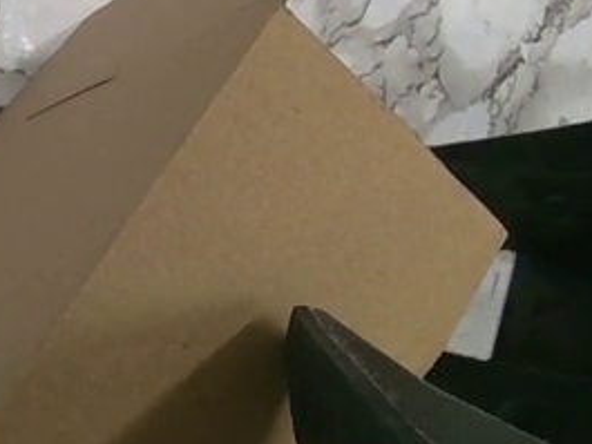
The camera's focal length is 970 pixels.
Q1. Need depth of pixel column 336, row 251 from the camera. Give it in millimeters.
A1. It's roughly 162 mm from the lens.

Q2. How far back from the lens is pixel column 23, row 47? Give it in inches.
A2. About 13 in.

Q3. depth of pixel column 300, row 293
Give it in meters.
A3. About 0.16 m from the camera.

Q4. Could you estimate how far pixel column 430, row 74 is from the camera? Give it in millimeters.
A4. 419 mm or so.

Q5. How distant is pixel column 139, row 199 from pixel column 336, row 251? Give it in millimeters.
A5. Somewhere around 35 mm.

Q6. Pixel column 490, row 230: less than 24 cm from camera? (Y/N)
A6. Y

